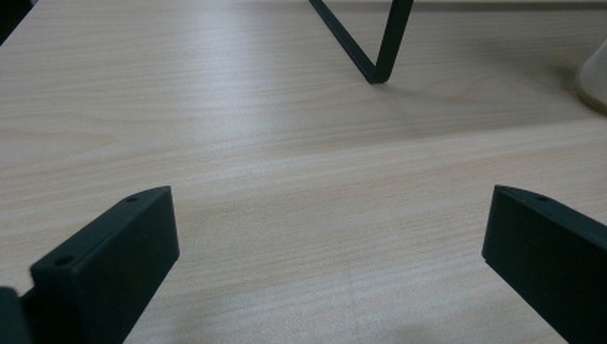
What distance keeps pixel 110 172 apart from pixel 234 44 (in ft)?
0.478

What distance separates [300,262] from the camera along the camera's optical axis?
0.125 metres

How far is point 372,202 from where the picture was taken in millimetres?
150

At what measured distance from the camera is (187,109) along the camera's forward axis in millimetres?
185

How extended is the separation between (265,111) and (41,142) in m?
0.115

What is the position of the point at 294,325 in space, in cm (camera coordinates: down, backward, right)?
(5.3, -10.9, -0.3)

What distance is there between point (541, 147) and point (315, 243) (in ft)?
0.522

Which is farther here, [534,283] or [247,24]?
[247,24]

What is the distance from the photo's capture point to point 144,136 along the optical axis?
0.544ft

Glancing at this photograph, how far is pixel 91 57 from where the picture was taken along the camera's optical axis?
0.214m

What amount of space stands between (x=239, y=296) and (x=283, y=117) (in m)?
0.107

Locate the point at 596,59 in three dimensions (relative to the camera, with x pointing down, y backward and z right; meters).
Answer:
(-0.076, -0.213, 0.197)

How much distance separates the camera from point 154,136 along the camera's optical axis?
0.167 metres

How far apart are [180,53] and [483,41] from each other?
27.1cm

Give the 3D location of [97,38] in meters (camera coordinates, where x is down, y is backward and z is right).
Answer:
(-0.100, -0.234, -0.154)

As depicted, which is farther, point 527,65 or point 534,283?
point 527,65

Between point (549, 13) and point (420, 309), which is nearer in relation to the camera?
point (420, 309)

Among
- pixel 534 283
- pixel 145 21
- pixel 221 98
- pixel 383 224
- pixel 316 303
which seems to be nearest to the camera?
pixel 534 283

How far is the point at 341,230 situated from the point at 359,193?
24mm

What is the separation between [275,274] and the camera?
0.397ft

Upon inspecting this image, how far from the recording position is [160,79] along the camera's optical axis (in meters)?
0.203

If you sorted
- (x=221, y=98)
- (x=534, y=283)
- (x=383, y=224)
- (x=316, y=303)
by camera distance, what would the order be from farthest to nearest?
(x=221, y=98), (x=383, y=224), (x=316, y=303), (x=534, y=283)

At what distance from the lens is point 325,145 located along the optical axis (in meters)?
0.174
